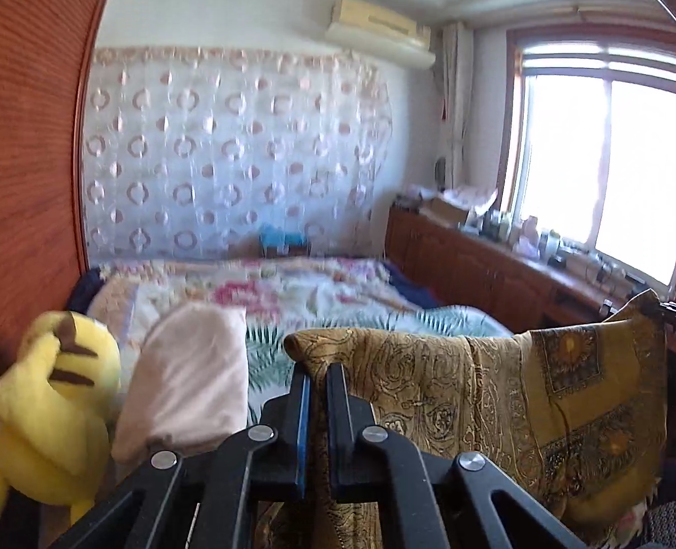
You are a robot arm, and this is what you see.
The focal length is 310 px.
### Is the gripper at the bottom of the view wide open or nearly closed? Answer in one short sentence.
The gripper is nearly closed.

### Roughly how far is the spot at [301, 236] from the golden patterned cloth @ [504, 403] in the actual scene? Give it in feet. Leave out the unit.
6.5

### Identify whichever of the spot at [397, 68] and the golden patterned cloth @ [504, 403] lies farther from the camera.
spot at [397, 68]

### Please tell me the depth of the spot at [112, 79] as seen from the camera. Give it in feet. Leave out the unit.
4.1

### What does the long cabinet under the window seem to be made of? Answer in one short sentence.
It seems to be made of wood.

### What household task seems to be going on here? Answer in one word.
Folding

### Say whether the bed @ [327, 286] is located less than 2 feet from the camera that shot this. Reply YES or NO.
NO

